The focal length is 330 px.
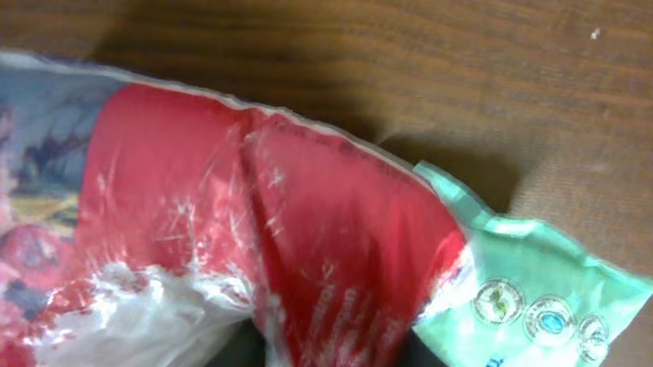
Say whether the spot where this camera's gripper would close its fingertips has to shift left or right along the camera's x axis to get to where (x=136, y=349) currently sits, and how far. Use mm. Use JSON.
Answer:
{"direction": "left", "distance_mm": 37}

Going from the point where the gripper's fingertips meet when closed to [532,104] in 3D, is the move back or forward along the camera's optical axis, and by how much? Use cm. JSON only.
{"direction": "forward", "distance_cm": 2.2}

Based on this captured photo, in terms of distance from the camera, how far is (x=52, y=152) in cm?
6.0

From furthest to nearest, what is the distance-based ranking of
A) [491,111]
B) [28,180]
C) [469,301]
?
[491,111] > [469,301] > [28,180]

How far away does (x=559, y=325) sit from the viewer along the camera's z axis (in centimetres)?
9.5

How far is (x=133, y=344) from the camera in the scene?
0.065 meters

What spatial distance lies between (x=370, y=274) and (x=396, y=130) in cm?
6.2

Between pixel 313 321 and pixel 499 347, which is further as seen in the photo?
pixel 499 347

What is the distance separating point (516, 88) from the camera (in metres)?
0.115

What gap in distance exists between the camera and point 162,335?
0.218 feet

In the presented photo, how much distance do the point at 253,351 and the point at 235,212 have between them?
2.7 centimetres

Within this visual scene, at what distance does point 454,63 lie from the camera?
0.110 metres

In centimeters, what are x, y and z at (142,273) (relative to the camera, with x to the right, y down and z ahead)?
(-3.5, 1.7, 6.3)

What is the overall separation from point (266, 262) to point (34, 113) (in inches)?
2.03

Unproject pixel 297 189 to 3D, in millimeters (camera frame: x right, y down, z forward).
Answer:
(-6, 1, 67)

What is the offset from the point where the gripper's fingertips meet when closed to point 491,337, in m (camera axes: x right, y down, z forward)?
(0.049, 0.011, 0.001)

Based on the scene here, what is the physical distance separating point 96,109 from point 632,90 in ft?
0.546

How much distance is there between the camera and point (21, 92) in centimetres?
6.3

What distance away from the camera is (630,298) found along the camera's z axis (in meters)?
0.099

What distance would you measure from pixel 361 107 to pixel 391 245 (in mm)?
58

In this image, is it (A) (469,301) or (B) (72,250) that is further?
(A) (469,301)

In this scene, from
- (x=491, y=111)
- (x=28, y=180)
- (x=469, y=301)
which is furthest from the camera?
(x=491, y=111)

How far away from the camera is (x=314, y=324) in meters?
0.067

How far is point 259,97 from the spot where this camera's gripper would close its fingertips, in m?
0.066

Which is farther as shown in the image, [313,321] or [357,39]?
[357,39]

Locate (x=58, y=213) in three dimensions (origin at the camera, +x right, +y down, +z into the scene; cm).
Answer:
(-4.9, 0.5, 6.0)

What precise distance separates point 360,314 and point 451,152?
7.5 centimetres
